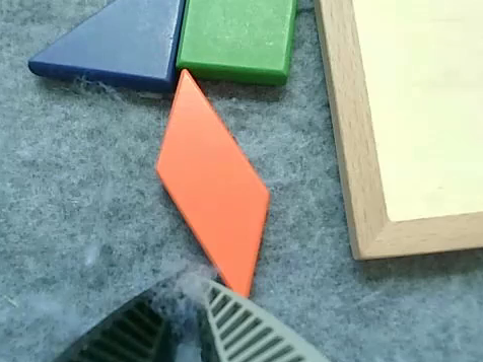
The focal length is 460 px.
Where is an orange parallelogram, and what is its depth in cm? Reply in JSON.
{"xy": [214, 196], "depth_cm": 13.1}
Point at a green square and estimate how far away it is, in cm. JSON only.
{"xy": [237, 23], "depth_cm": 14.0}
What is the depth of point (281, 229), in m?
0.138
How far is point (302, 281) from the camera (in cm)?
13.5
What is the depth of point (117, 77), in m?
0.142
